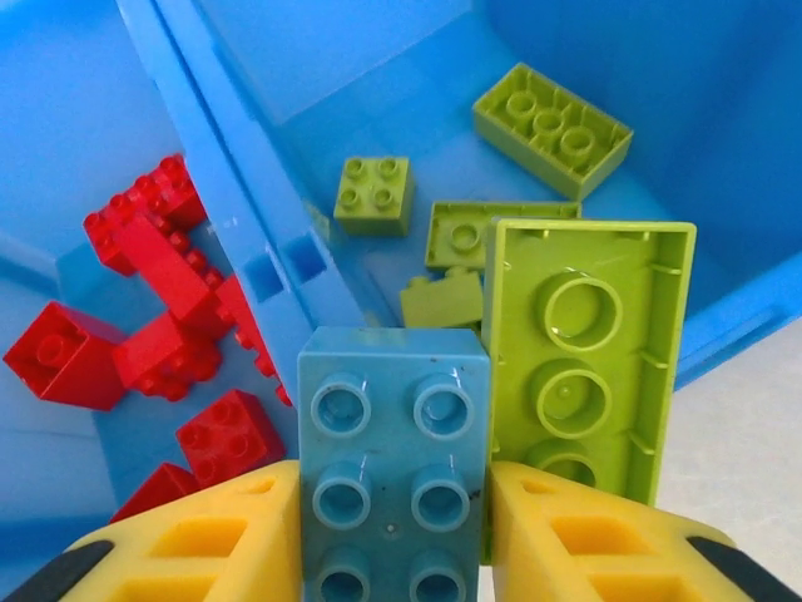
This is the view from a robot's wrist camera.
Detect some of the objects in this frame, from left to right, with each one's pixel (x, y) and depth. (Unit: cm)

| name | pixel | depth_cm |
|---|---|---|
| red toy brick | [65, 355] | 20.6 |
| red toy brick | [164, 358] | 20.5 |
| red toy brick | [169, 482] | 19.4 |
| red toy brick | [181, 275] | 21.7 |
| red toy brick | [233, 437] | 19.7 |
| red toy brick | [234, 306] | 20.7 |
| blue plastic bin | [263, 103] | 25.5 |
| green toy brick | [375, 195] | 22.0 |
| green toy brick | [455, 300] | 18.7 |
| green toy brick | [458, 228] | 21.6 |
| green toy brick | [567, 142] | 21.2 |
| green toy brick | [582, 320] | 8.6 |

